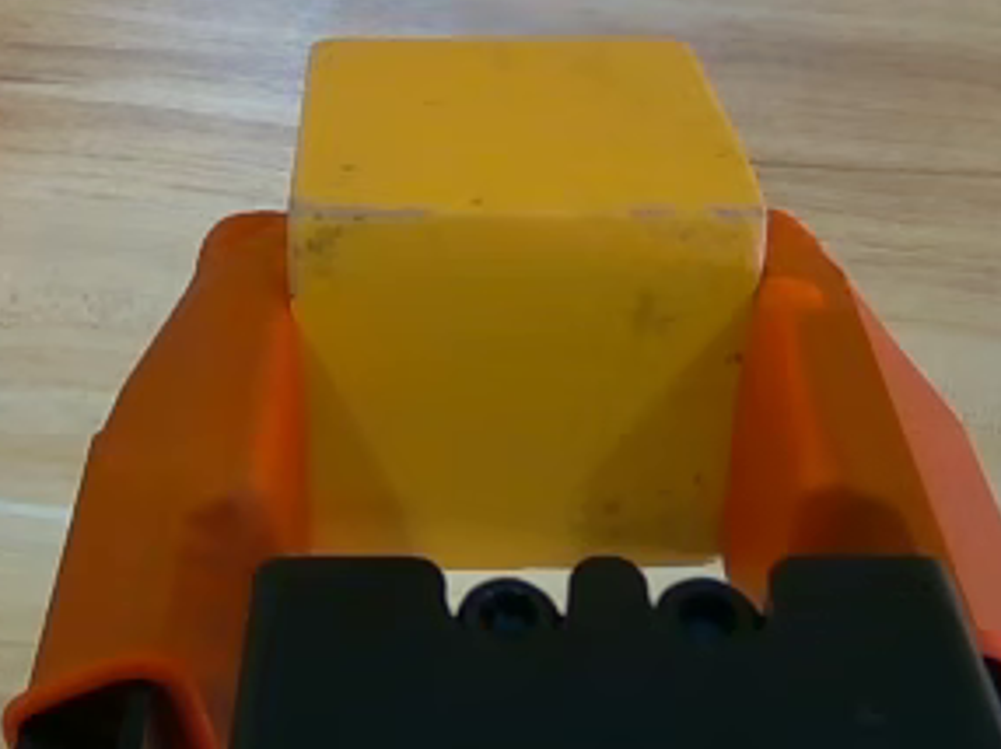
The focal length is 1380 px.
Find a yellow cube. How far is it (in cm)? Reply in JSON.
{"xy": [526, 222], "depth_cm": 11.9}
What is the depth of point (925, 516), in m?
0.095
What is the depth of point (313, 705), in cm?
7.3
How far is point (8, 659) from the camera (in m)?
0.308
